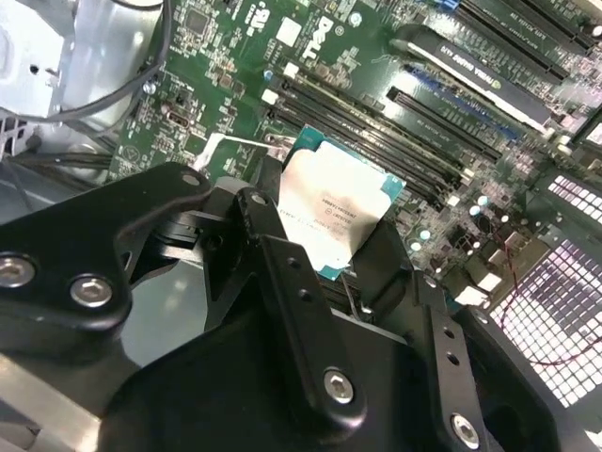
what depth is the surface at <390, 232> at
14.2 centimeters
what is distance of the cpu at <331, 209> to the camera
14.5 centimeters
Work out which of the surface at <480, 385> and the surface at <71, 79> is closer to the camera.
the surface at <480, 385>
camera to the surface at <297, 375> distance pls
6.1 centimeters
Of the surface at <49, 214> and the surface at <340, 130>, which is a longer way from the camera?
the surface at <340, 130>
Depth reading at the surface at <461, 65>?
17.8 centimeters
